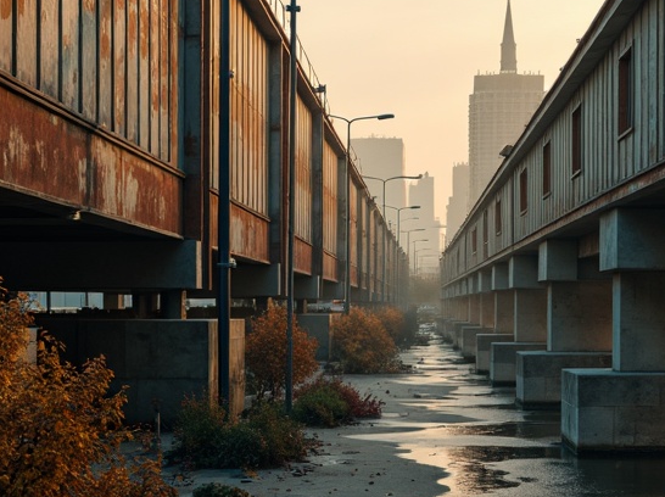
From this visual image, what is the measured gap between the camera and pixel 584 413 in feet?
71.3

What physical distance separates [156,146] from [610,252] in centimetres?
825

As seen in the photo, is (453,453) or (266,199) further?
(266,199)

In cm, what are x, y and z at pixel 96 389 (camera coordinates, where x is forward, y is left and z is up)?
(691, 134, -80)

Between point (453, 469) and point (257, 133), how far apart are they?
15.2 meters

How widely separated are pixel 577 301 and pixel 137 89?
52.2 ft

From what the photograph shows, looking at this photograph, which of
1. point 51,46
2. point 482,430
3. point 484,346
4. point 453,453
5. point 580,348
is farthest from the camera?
point 484,346

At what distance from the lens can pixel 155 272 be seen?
76.6 feet

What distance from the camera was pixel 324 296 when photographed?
201 ft

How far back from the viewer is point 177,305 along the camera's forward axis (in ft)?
80.4

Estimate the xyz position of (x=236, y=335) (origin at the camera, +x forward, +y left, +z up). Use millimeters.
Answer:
(25042, 1979, -1808)

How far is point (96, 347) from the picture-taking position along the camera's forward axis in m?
22.9

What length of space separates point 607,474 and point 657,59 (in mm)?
6803

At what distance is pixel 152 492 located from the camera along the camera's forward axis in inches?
264

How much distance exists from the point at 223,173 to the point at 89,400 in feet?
53.7

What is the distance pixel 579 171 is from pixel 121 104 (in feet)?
35.3

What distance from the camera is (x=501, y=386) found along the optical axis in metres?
40.1

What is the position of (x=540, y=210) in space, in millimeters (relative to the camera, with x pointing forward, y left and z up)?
(31710, -5545, 1024)

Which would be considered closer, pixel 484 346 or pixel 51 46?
pixel 51 46

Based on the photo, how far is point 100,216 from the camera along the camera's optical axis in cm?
1744

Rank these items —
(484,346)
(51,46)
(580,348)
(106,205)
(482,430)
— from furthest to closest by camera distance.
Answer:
(484,346), (580,348), (482,430), (106,205), (51,46)

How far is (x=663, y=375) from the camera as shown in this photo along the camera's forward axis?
21.7 metres

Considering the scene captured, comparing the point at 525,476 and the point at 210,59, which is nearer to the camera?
the point at 525,476
